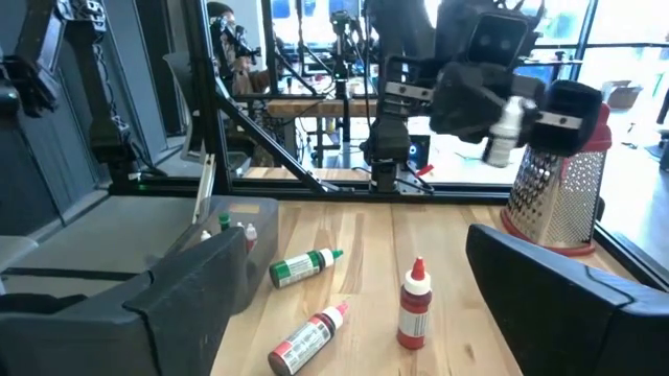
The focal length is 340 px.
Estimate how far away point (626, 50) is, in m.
3.542
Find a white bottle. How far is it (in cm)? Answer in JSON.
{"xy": [505, 131], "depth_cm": 22.5}
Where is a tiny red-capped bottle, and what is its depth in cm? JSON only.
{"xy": [416, 288], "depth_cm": 36.6}
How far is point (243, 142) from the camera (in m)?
2.292
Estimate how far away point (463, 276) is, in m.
0.515
